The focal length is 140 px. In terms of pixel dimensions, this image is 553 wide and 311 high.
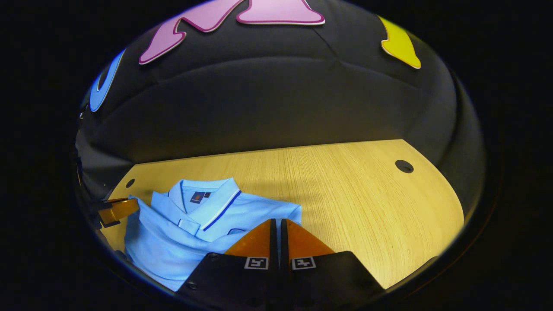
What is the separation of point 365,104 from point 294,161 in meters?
0.23

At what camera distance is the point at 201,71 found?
175 millimetres

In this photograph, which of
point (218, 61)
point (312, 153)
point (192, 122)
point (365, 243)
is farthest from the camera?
point (312, 153)

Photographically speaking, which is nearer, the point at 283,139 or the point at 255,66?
the point at 255,66

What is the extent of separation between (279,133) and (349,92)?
189 mm

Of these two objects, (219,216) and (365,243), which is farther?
(219,216)

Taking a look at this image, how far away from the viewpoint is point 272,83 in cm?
21.3

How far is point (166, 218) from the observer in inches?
6.95

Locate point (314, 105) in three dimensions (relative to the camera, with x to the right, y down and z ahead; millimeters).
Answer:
(75, -122, 254)

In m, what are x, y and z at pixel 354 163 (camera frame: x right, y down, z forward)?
(0.172, 0.012, 0.273)

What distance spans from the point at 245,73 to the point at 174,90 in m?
0.15

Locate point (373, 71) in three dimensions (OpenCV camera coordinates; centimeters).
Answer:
(20.0, -20.5, 17.8)

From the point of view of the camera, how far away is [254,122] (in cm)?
28.2

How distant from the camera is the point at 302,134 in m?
0.32

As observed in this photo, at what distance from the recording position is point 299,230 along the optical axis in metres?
0.11

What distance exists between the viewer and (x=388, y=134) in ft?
1.04

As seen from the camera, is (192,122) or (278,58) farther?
(192,122)

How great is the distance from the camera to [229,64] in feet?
0.57

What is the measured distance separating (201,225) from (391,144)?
0.52 metres

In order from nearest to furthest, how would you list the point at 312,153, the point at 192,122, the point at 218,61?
the point at 218,61 → the point at 192,122 → the point at 312,153

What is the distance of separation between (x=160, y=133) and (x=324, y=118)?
415 mm

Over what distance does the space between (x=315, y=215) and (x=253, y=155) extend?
0.22m

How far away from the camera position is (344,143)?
1.134 feet
